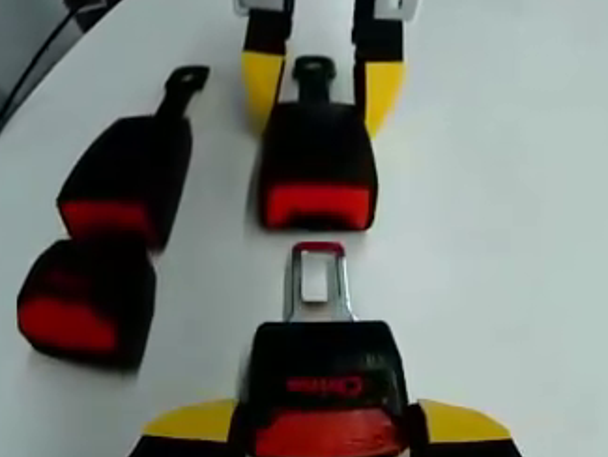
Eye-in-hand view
1. I want the one farther from the camera, point <442, 162> or point <36, 409>. Use a full sentence.
Checking point <442, 162> against point <36, 409>, the farther from the camera turns out to be point <442, 162>.
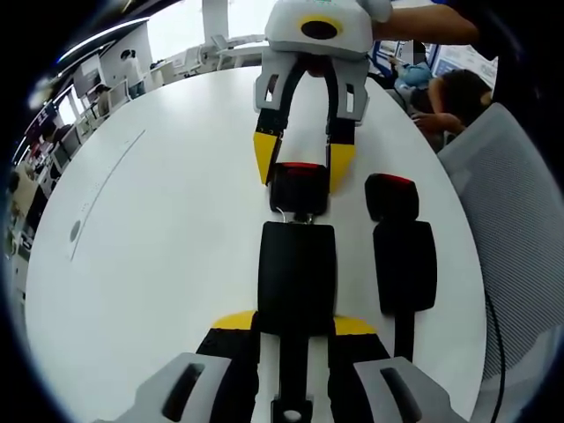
2. I want the one farther from the camera, point <147, 163> or point <181, 304>. Use a full sentence.
Checking point <147, 163> against point <181, 304>, the farther from the camera turns out to be point <147, 163>.
